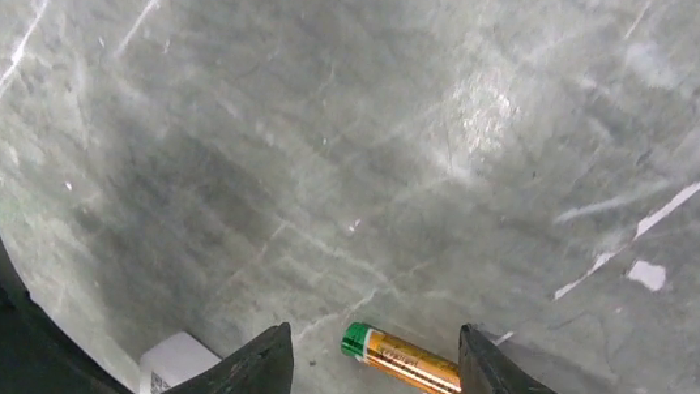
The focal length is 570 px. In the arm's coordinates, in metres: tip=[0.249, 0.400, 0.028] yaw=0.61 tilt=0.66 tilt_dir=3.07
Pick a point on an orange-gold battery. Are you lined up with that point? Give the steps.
Orange-gold battery: at (402, 358)
Where the gripper would land, going straight down: (402, 315)
Error right in the image ≈ 0.001 m
Error up in the image ≈ -0.013 m
Image right, in the arm's axes = (cos(yaw), sin(yaw)) = (cos(0.61), sin(0.61)) = (0.820, 0.573)
Image up, in the arm's axes = (-sin(yaw), cos(yaw)) = (-0.573, 0.820)
Move = error right × image right + error up × image up = 0.001 × (0.820, 0.573) + (-0.013) × (-0.573, 0.820) = (0.008, -0.010) m
New position = tip + move = (0.249, 0.400) + (0.008, -0.010) = (0.257, 0.390) m
Length of the move = √(0.008² + (-0.010)²) = 0.013 m
Lined up (within 0.02 m)? 0.013 < 0.02, so yes
